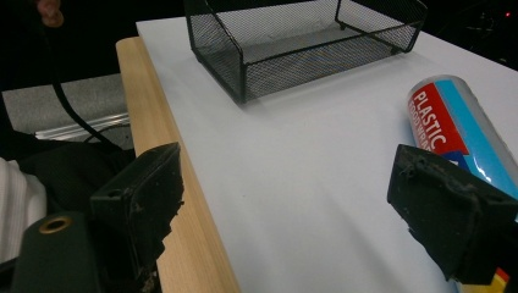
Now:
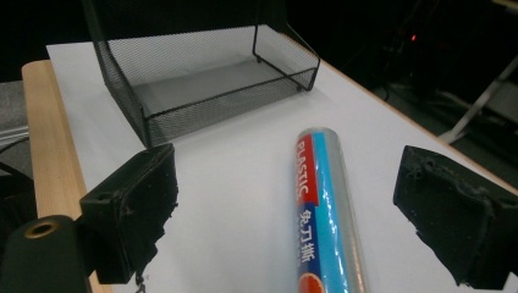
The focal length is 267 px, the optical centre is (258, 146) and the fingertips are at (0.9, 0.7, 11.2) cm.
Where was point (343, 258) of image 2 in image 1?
out of view
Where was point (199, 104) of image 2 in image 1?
[296, 54]
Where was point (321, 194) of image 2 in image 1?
[468, 142]
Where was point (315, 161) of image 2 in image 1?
[448, 108]
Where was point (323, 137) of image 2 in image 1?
[451, 84]
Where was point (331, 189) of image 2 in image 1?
[482, 135]
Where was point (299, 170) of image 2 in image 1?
[425, 121]
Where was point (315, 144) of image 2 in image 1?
[443, 92]
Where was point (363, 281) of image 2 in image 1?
out of view
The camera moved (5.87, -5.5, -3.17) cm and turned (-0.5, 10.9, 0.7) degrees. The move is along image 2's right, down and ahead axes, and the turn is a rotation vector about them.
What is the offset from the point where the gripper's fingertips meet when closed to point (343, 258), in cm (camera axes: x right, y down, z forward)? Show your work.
Match in image 1: out of view, so can't triangulate
Estimated depth: about 21.5 cm
Right of the camera = (x - centre x) * depth / focal length = (343 - 258) * 21.5 / 267 = 6.8 cm
Down from the camera = (y - centre y) * depth / focal length = (258 - 146) * 21.5 / 267 = 9.0 cm
Offset = (right, down, depth) - fingertips = (6.8, 9.0, 21.5) - (0.9, 0.7, 11.2) = (5.9, 8.3, 10.3) cm
Between the fingers? no
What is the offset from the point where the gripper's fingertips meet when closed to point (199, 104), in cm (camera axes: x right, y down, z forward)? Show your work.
Match in image 1: (296, 54)
Lens distortion: small
Corrected for the turn = (296, 54) rotated by (0.5, -10.9, -0.7) degrees = (244, 52)
Disparity in y = 52 - 104 = -52 px
Pixels from centre = 52 - 146 = -94 px
Depth = (focal length * move down - pixels from centre * move ahead) / disparity = (267 * (-5.5) - (-94) * (-3.17)) / (-52) = (-1468.5 - 297.98) / (-52) = -1766.48 / (-52) = 34.0 cm
Right of the camera = (x - centre x) * depth / focal length = (199 - 258) * 34.0 / 267 = -7.5 cm
Down from the camera = (y - centre y) * depth / focal length = (104 - 146) * 34.0 / 267 = -5.3 cm
Offset = (right, down, depth) - fingertips = (-7.5, -5.3, 34.0) - (0.9, 0.7, 11.2) = (-8.4, -6.0, 22.8) cm
Between the fingers? no
